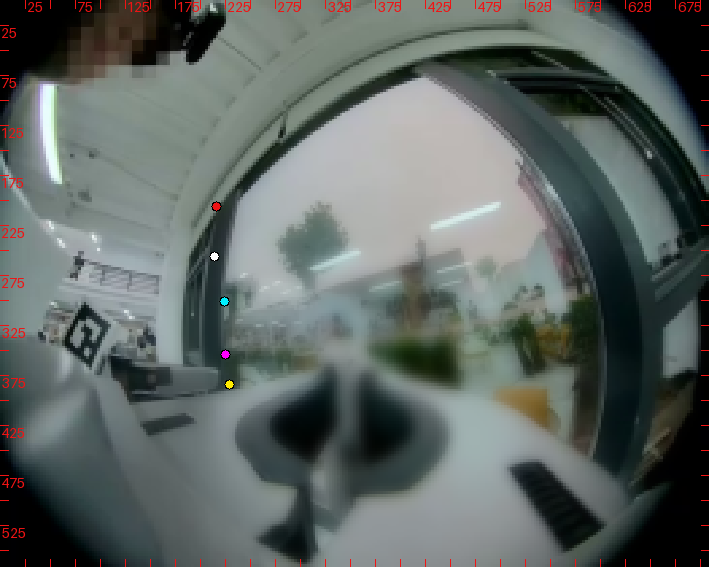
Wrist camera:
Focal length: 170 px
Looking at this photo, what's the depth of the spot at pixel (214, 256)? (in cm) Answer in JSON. {"result_cm": 96.4}
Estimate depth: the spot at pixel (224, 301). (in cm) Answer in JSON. {"result_cm": 96.2}
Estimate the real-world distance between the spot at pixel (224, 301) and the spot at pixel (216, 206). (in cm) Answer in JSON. {"result_cm": 68.7}
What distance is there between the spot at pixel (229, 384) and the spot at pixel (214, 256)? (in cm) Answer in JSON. {"result_cm": 86.5}
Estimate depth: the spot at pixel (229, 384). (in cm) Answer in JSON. {"result_cm": 82.6}
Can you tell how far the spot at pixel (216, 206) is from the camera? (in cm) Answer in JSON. {"result_cm": 94.4}
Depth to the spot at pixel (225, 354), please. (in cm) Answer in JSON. {"result_cm": 86.2}
